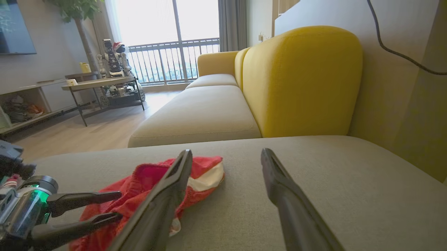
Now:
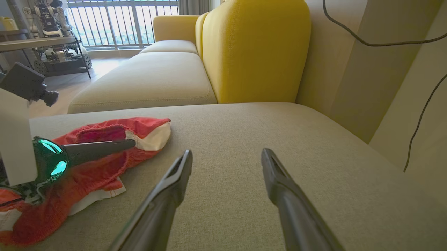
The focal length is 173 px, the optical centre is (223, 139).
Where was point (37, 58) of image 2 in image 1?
[103, 94]
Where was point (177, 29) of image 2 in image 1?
[218, 64]
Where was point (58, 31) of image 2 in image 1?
[121, 72]
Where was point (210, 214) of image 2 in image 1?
out of view
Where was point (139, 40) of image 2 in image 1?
[184, 75]
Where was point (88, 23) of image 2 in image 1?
[144, 63]
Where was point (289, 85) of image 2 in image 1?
[341, 117]
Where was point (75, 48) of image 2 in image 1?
[133, 85]
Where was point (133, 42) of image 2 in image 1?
[179, 77]
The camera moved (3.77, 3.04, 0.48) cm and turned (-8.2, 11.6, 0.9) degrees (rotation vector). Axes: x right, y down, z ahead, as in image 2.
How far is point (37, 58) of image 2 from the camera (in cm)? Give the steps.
Same point in image 1: (103, 94)
Lens distortion: too large to triangulate
Depth by eye ≈ 218.6 cm
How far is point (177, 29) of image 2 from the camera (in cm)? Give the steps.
Same point in image 1: (218, 64)
Lens distortion: small
Corrected for the turn = (218, 64) rotated by (8.2, -11.6, -0.9) degrees = (179, 30)
Disparity in x = 179 - 177 = 2 px, too small to triangulate
Depth by eye ≈ 254.1 cm
